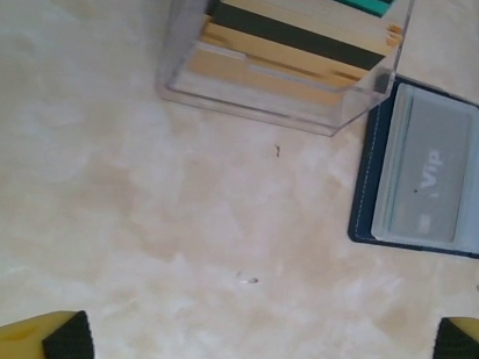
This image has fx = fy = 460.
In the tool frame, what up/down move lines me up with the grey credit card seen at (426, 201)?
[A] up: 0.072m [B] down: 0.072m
B
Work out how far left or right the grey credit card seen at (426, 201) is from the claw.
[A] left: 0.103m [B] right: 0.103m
B
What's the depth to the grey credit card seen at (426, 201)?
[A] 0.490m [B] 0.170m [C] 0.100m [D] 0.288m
D
